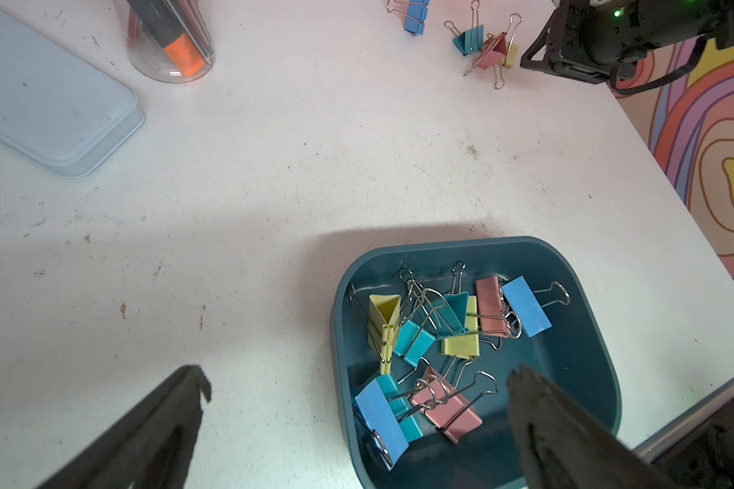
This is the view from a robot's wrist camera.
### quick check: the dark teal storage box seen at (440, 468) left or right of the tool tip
right

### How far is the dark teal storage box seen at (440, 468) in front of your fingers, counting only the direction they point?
73 millimeters

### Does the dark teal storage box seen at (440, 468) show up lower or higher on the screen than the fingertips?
lower

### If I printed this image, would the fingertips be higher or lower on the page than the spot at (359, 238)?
lower

